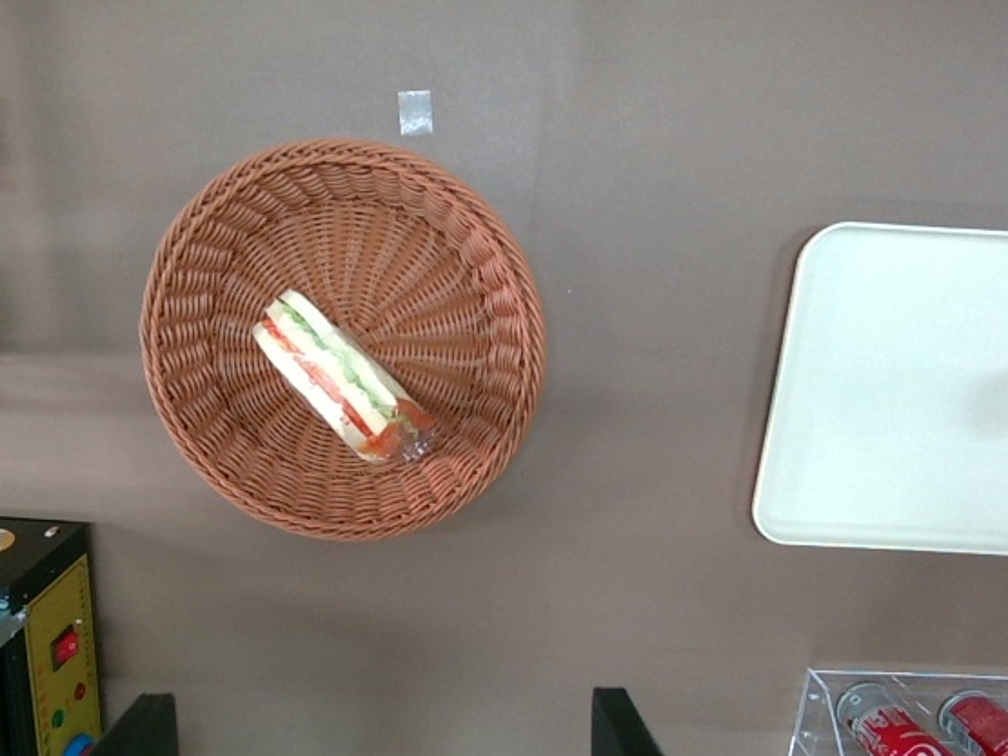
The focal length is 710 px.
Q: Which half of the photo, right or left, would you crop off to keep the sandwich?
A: Right
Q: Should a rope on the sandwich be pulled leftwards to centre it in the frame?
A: No
